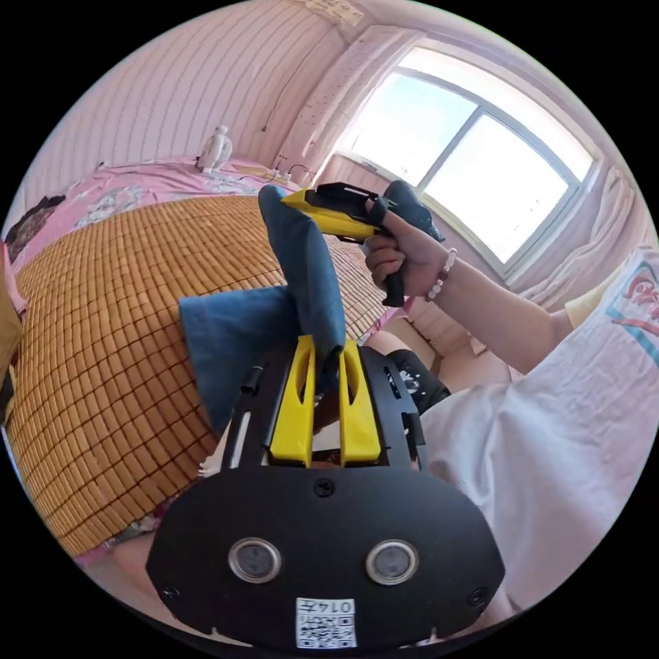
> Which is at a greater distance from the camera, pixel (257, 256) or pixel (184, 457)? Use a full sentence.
Comparing pixel (184, 457) and pixel (257, 256), the more distant object is pixel (257, 256).
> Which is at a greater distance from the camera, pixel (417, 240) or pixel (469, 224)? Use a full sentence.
Comparing pixel (469, 224) and pixel (417, 240), the more distant object is pixel (469, 224).
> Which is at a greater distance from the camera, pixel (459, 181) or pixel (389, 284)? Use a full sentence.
Comparing pixel (389, 284) and pixel (459, 181), the more distant object is pixel (459, 181).
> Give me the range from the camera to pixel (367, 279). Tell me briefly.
The camera's distance to pixel (367, 279) comes out to 61.6 cm.
